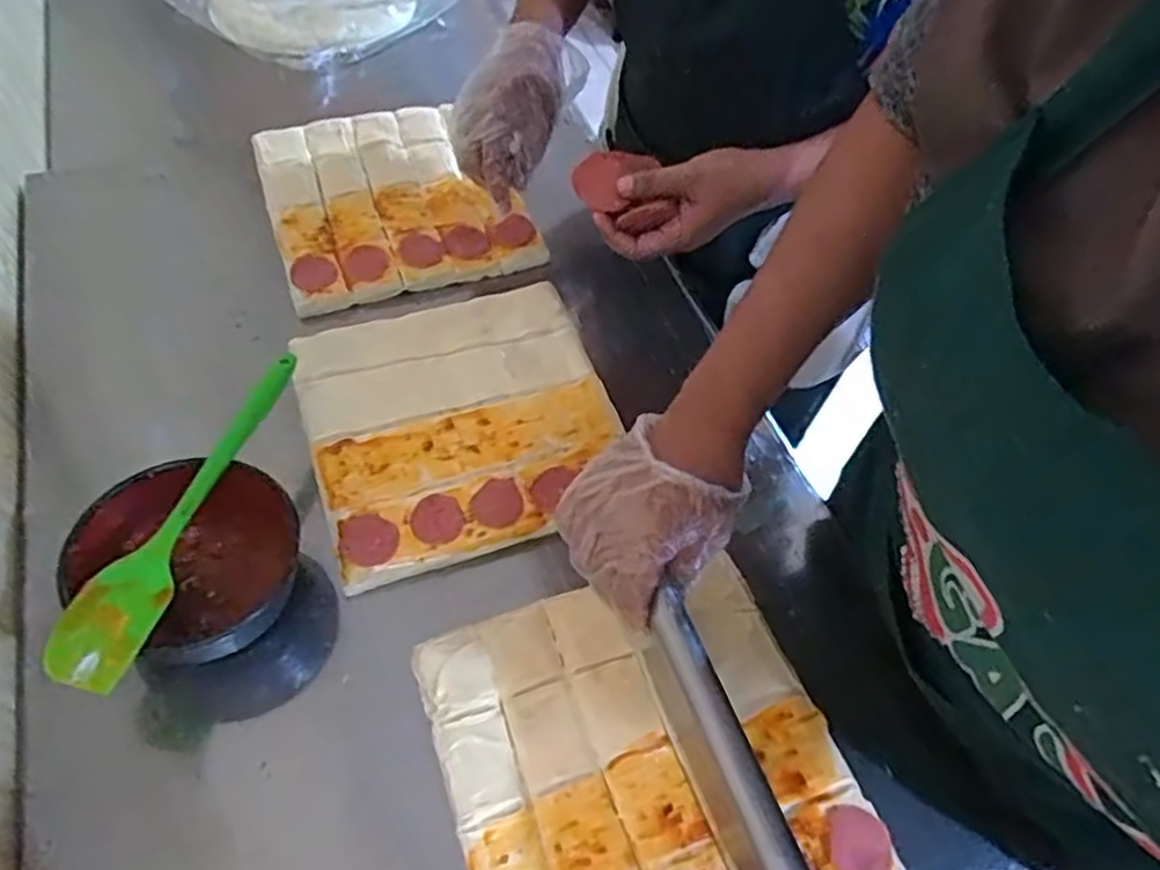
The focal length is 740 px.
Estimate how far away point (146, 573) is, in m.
0.49
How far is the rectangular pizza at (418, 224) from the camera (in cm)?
75.1
